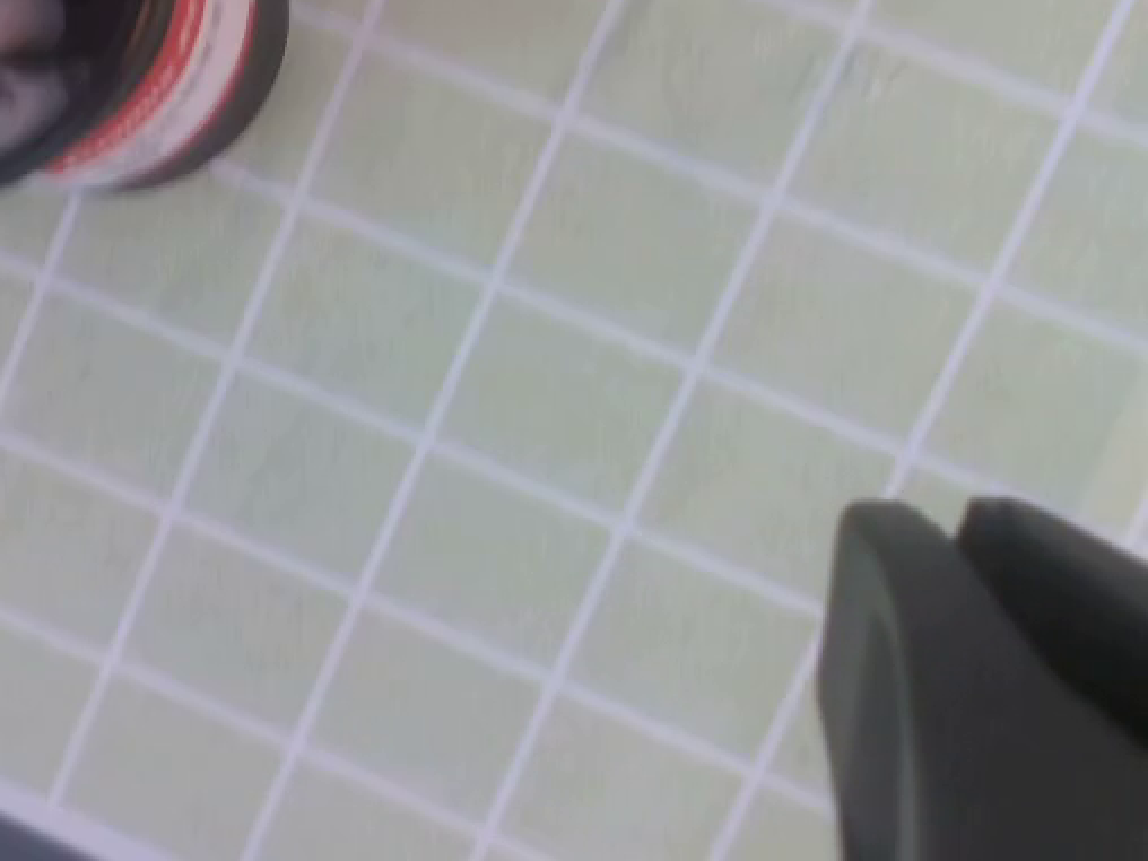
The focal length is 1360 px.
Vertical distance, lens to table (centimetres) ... 30
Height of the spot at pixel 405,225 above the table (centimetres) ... 0
